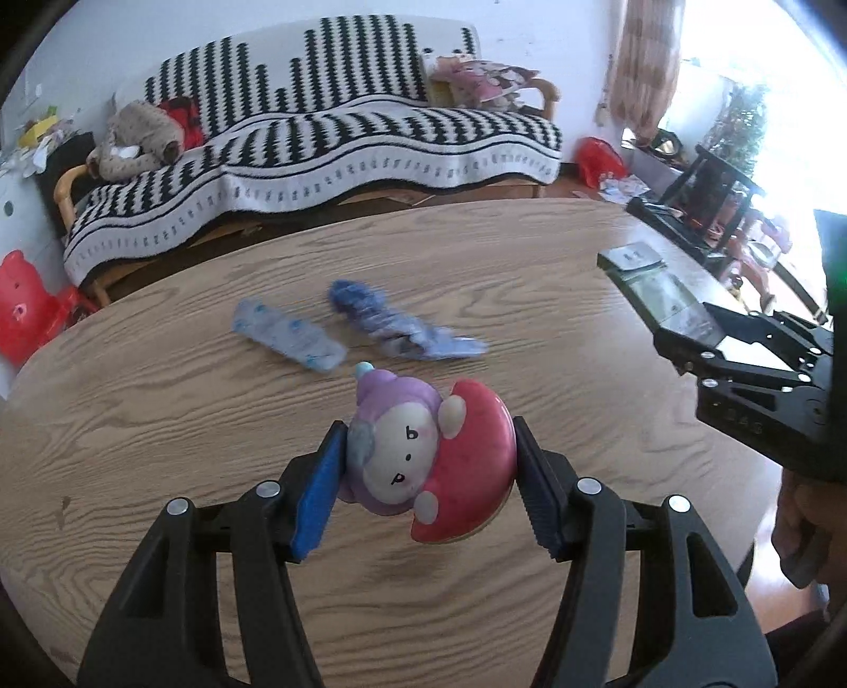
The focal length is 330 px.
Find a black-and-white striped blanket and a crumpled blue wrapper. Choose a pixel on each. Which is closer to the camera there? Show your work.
Black-and-white striped blanket: at (317, 154), depth ≈ 69.1 cm
Crumpled blue wrapper: at (397, 323), depth ≈ 23.7 cm
Depths: 23.7 < 69.1
Closer: crumpled blue wrapper
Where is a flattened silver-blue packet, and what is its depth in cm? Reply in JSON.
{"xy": [288, 338], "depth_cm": 23.3}
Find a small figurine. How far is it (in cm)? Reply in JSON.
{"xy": [423, 460], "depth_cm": 10.2}
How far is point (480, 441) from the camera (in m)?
0.100
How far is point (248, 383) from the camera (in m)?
0.229
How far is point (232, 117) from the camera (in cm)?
84.4
